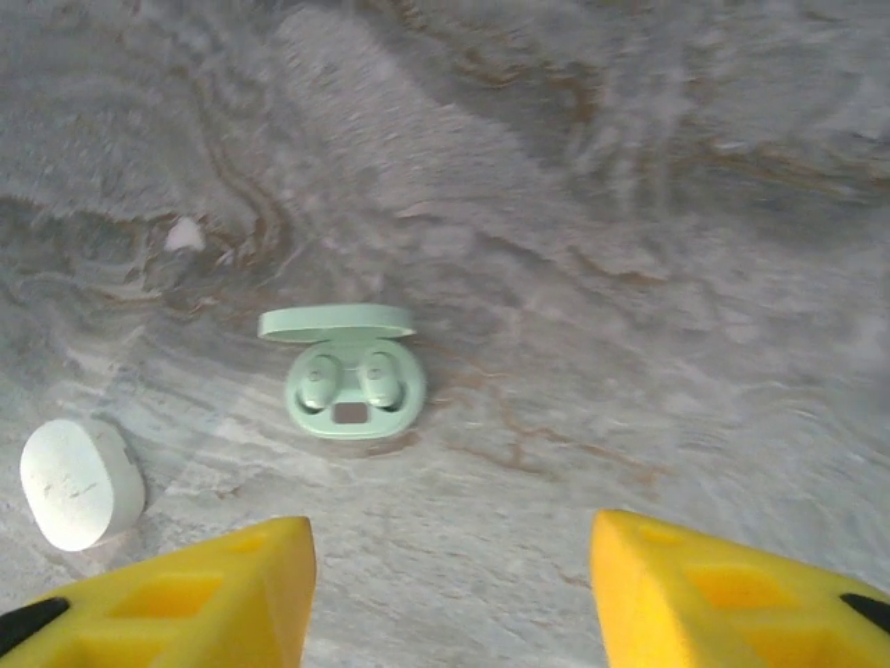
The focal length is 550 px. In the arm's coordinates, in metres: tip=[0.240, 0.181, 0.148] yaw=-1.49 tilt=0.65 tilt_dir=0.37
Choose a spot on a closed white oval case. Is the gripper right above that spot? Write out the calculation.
Closed white oval case: pixel (81, 482)
Spot straight below the gripper: (521, 476)
Error right in the image ≈ -0.186 m
Error up in the image ≈ 0.001 m
Image right, in the arm's axes = (cos(yaw), sin(yaw)) = (cos(-1.49), sin(-1.49)) = (0.081, -0.997)
Image up, in the arm's axes = (-sin(yaw), cos(yaw)) = (0.997, 0.081)
Move = error right × image right + error up × image up = -0.186 × (0.081, -0.997) + 0.001 × (0.997, 0.081) = (-0.014, 0.186) m
New position = tip + move = (0.240, 0.181) + (-0.014, 0.186) = (0.226, 0.367) m
Length of the move = √((-0.014)² + 0.186²) = 0.187 m
Lined up (within 0.02 m)? 0.187 ≥ 0.02, so no
